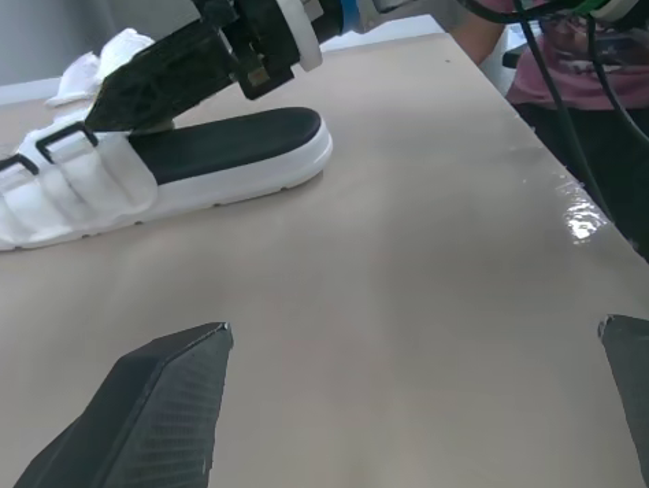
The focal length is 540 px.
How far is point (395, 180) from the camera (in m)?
0.326
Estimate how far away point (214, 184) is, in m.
0.299
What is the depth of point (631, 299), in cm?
21.9
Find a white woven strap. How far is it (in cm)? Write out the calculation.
Location: (73, 180)
Edges: (51, 128), (73, 231)
Span in pixels = sqrt((73 - 51)^2 + (231 - 128)^2) = 105 px
Physical span ≈ 5.2 cm
Distance = focal length * physical span / span in pixels = 540 * 5.2 / 105 = 26.7 cm
